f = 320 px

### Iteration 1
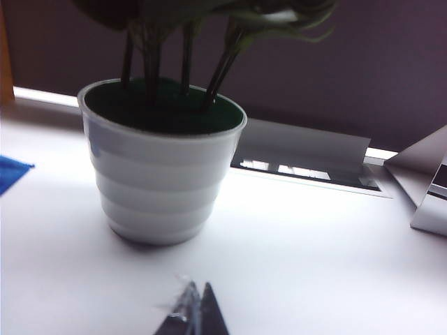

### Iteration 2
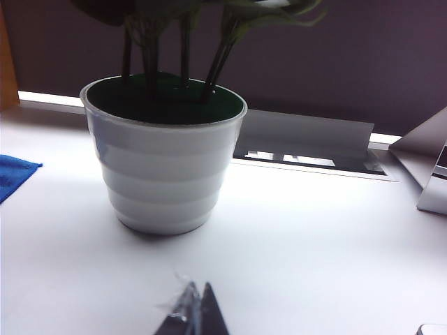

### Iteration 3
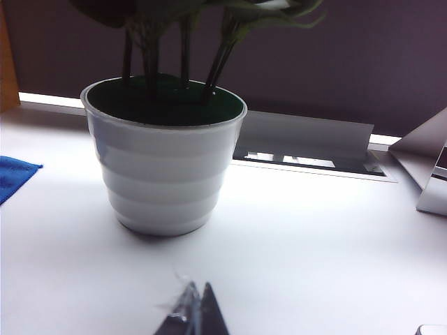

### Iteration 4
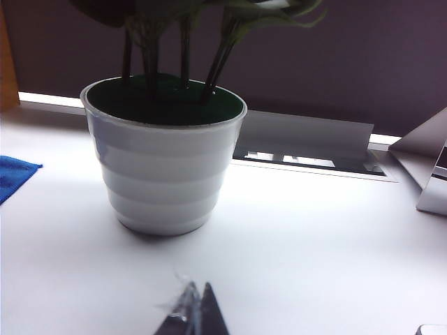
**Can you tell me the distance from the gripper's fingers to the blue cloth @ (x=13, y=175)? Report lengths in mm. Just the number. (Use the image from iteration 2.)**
410

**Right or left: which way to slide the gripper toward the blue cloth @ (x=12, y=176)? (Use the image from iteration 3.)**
left

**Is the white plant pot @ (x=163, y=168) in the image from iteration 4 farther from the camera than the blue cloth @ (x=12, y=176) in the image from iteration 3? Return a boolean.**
False

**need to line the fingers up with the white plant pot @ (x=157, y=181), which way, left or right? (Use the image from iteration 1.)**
left

